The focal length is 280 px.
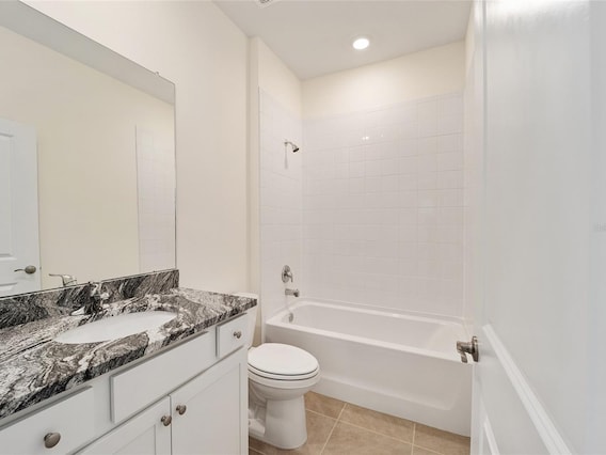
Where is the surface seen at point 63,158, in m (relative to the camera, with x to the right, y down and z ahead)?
(-0.95, -0.27, 1.07)

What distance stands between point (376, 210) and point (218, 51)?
1.78m

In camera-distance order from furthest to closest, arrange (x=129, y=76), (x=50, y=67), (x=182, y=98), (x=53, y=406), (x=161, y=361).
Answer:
(x=182, y=98) > (x=129, y=76) > (x=50, y=67) > (x=161, y=361) > (x=53, y=406)

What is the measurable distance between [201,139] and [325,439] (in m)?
1.96

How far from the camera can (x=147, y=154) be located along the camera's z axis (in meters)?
1.41

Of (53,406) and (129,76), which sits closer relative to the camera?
(53,406)

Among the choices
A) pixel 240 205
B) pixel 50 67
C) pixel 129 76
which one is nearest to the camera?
pixel 50 67

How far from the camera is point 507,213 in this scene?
55 centimetres

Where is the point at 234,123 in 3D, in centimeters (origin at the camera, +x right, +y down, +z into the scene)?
(-51, -77, 205)

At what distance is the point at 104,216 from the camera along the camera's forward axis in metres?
1.22

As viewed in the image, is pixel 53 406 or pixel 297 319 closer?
pixel 53 406

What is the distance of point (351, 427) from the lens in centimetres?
176

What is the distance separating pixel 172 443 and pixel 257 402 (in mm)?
1008

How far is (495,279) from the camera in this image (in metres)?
0.65

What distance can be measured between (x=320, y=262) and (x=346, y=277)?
29 centimetres

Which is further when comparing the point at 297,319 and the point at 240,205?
the point at 297,319

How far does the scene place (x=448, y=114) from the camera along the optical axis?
7.70ft

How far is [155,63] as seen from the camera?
144 centimetres

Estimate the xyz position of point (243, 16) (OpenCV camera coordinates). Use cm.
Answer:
(-42, -149, 196)

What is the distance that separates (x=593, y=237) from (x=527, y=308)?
0.71ft

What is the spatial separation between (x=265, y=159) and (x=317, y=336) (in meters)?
1.43

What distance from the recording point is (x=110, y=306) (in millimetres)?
1174

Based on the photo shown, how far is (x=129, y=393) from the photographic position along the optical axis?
2.51 ft
